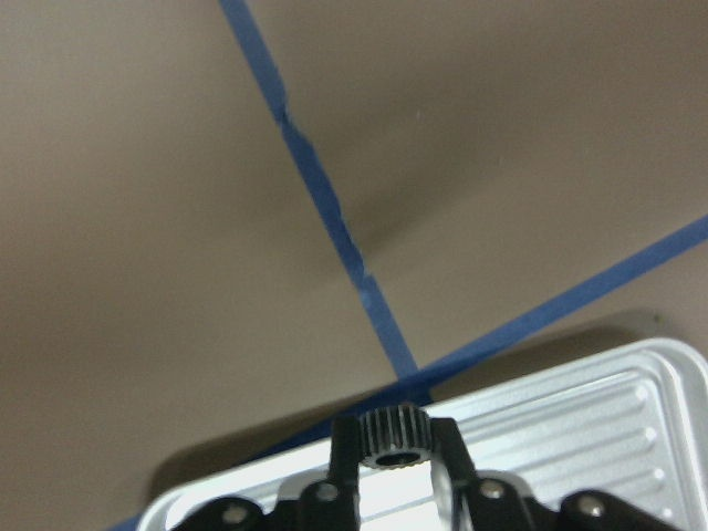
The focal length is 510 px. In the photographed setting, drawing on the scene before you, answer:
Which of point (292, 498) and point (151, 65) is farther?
point (151, 65)

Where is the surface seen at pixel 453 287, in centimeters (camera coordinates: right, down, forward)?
(4.2, 0.9, 22.4)

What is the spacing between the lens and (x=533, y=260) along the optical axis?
0.225 meters

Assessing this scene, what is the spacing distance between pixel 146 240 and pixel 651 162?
0.722 ft

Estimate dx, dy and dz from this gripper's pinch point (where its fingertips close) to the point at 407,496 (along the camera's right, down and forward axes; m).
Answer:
(0.010, 0.042, 0.063)

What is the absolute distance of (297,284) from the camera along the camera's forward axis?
0.220 metres

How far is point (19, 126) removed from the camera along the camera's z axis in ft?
0.690

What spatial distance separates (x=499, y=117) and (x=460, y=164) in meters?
0.026

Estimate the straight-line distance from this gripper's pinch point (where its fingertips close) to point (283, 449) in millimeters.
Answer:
81

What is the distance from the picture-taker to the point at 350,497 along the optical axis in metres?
0.112

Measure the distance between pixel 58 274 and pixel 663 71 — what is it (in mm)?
273

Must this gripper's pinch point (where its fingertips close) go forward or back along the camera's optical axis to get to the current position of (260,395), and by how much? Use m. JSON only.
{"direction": "forward", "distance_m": 0.062}

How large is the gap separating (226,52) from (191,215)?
69 mm

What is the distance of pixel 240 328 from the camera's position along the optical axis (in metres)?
0.220

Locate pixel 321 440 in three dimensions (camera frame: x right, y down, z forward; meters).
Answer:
(-0.015, 0.076, 0.222)

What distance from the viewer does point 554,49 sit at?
219 mm

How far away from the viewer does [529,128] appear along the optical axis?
221mm

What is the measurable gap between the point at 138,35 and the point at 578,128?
0.618ft

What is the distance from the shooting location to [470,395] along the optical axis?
0.219 meters

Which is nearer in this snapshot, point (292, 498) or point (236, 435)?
point (292, 498)

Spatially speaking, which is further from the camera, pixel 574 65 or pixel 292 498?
pixel 574 65

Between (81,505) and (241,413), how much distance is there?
0.264 feet

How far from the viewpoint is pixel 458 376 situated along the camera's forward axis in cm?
22.6

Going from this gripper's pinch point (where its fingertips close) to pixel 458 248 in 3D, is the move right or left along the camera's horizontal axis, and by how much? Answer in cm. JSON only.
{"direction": "right", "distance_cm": 3.2}

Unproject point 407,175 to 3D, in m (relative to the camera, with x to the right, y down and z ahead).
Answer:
(0.022, -0.039, 0.220)
